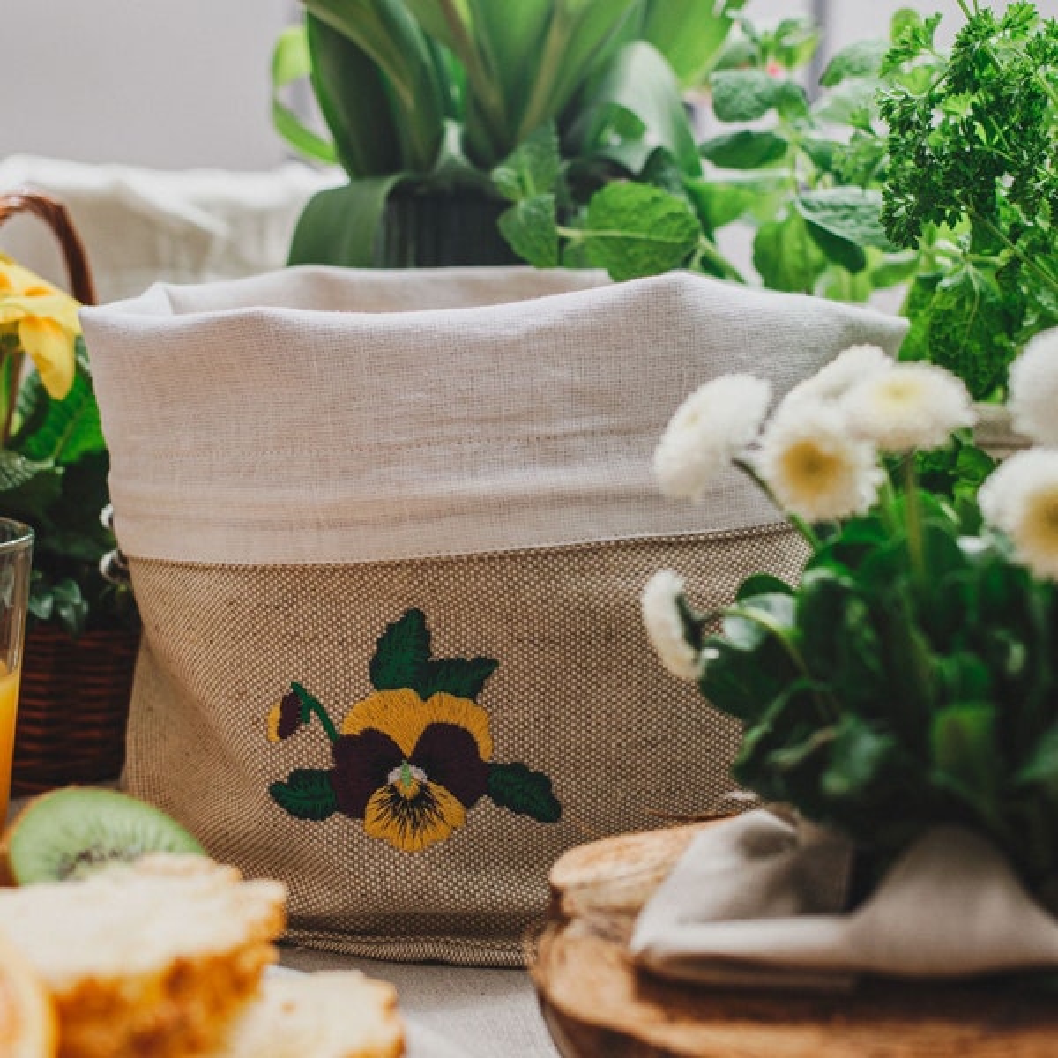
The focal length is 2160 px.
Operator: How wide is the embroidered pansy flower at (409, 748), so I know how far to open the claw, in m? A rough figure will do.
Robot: Best guess: 0.09 m.
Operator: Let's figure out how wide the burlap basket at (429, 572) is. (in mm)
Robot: 217 mm
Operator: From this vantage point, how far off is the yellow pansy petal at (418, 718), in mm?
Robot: 653 mm, roughly.
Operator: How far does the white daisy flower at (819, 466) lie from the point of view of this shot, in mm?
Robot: About 510 mm from the camera.
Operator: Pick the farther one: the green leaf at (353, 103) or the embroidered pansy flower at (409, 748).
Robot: The green leaf is farther.
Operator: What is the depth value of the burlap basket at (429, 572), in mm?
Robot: 649 mm.
